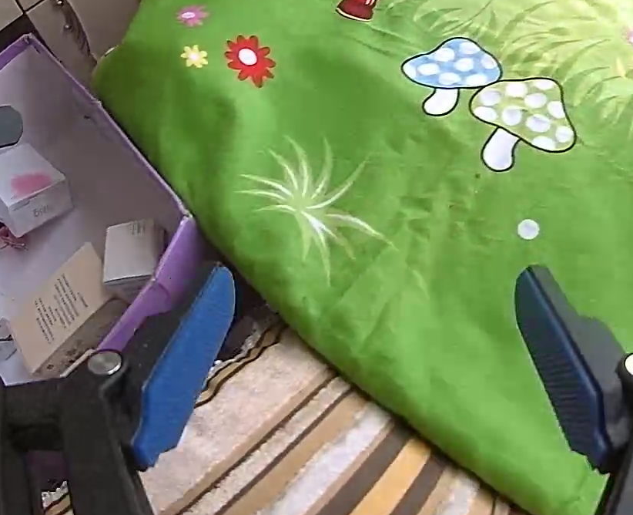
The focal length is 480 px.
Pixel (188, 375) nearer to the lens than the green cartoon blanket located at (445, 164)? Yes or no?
Yes.

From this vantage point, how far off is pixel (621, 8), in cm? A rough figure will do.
~23 cm.

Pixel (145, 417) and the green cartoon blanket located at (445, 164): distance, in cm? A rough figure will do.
~18 cm.

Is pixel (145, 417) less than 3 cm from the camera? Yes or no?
No.

